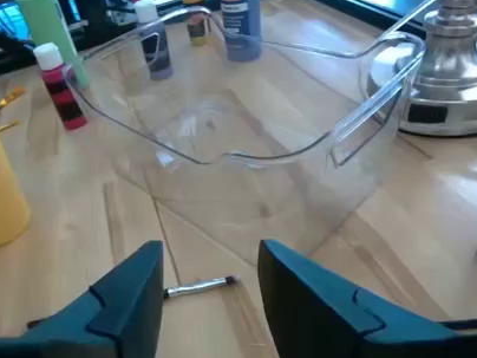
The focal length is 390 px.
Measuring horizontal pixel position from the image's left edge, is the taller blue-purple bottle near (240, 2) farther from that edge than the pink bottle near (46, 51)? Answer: yes
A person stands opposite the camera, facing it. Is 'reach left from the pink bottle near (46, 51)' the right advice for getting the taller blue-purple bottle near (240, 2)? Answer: yes
